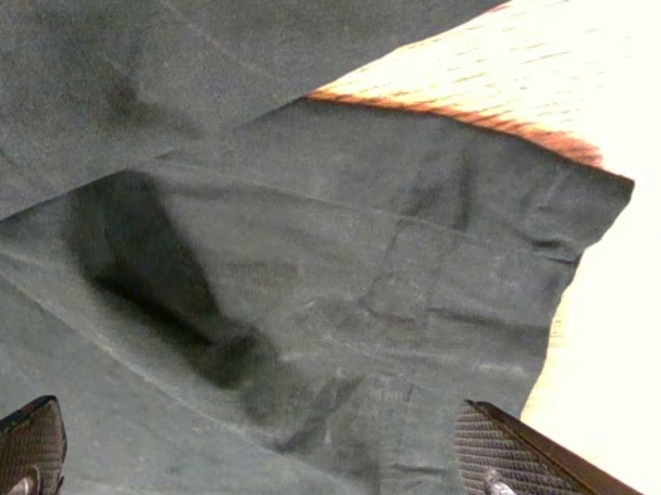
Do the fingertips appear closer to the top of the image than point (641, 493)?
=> Yes.
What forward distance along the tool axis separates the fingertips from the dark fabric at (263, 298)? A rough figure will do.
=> 0.09 metres.
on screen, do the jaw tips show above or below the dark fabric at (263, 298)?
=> Below.
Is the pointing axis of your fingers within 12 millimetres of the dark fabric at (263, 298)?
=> No.
